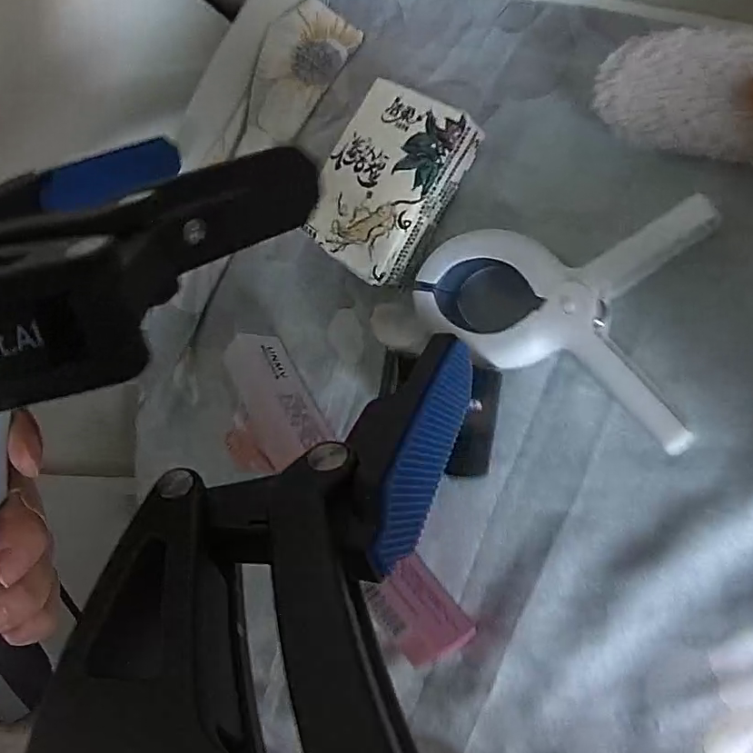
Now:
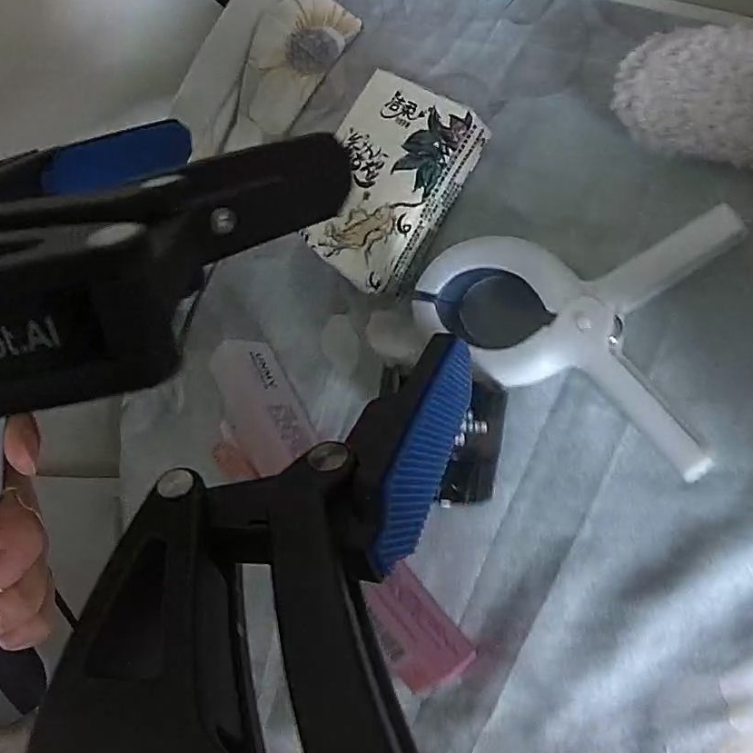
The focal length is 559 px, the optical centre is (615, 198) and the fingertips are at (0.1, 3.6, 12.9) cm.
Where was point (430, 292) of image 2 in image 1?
[430, 282]
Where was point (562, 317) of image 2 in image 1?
[550, 302]
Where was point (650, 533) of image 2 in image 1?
[639, 508]
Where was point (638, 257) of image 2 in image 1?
[620, 245]
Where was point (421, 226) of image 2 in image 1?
[420, 222]
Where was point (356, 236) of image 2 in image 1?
[360, 233]
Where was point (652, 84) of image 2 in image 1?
[630, 83]
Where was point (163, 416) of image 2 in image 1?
[178, 410]
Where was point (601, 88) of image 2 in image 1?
[585, 89]
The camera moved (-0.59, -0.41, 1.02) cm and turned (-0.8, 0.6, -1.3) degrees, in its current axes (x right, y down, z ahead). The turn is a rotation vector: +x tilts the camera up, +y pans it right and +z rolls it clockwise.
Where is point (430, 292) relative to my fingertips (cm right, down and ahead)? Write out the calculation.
Same point in image 1: (430, 282)
Lens distortion: small
Corrected for the turn = (430, 282) rotated by (0.8, -0.6, 1.3) degrees = (422, 270)
Parallax in y = 270 − 292 = -22 px
Pixels from centre = 270 − 198 = 72 px
Depth = (focal length × move down − pixels from centre × move ahead) ÷ parallax = (559 × (-0.41) − 72 × 1.02) ÷ (-22) = (-229.19 − 73.44) ÷ (-22) = -302.63 ÷ (-22) = 13.8 cm
Right of the camera ≈ -4.8 cm
Down from the camera ≈ 2.4 cm
From the fingertips = (right, down, depth) − fingertips = (-4.8, 2.4, 13.8) − (0.1, 3.6, 12.9) = (-4.9, -1.2, 0.9) cm
If I closed now, would that point be between the fingertips? maybe
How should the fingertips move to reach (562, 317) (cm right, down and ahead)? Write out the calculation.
Same point in image 1: (550, 302)
Lens distortion: small
Corrected for the turn = (550, 302) rotated by (0.8, -0.6, 1.3) degrees = (542, 293)
Parallax in y = 293 − 317 = -24 px
Pixels from centre = 293 − 198 = 95 px
Depth = (focal length × move down − pixels from centre × move ahead) ÷ parallax = (559 × (-0.41) − 95 × 1.02) ÷ (-24) = (-229.19 − 96.9) ÷ (-24) = -326.09 ÷ (-24) = 13.6 cm
Right of the camera = (x − centre x) × depth ÷ focal length = (562 − 615) × 13.6 ÷ 559 = -1.3 cm
Down from the camera = (y − centre y) × depth ÷ focal length = (317 − 198) × 13.6 ÷ 559 = 2.9 cm
From the fingertips = (right, down, depth) − fingertips = (-1.3, 2.9, 13.6) − (0.1, 3.6, 12.9) = (-1.4, -0.7, 0.7) cm
If I closed now, would that point be between the fingertips? maybe
